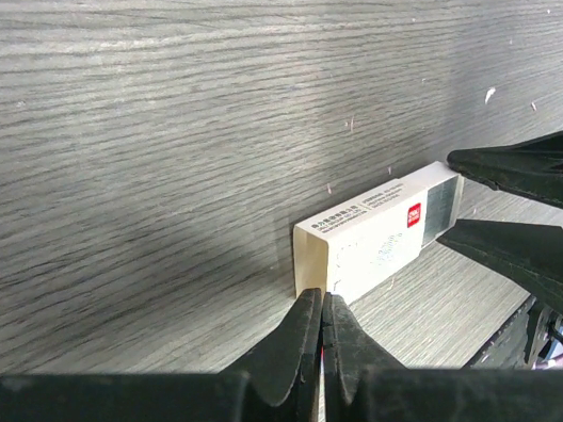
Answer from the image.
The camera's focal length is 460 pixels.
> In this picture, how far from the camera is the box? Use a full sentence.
The distance between the lens and the box is 15.3 cm.
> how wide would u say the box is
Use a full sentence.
To grasp the box, the gripper must open about 3.3 cm.
